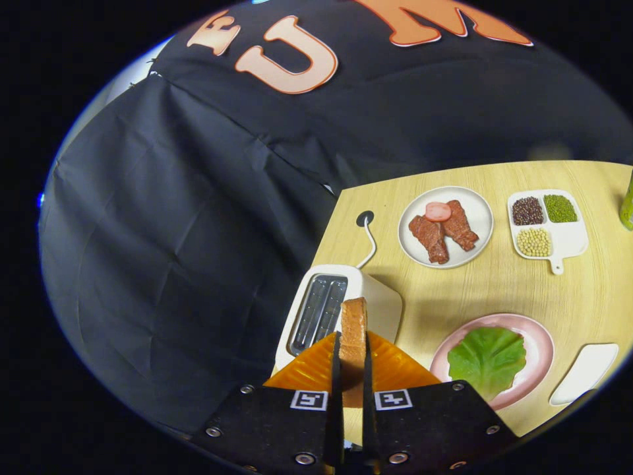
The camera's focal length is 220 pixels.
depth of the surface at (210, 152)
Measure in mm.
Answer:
817 millimetres
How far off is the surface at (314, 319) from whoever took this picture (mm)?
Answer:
297 millimetres
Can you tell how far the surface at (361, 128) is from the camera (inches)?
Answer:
24.4 inches
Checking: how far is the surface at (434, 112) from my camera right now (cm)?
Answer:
41.4 centimetres
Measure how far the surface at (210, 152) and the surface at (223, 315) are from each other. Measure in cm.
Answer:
76.7 centimetres
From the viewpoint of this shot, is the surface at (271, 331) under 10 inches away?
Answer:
no
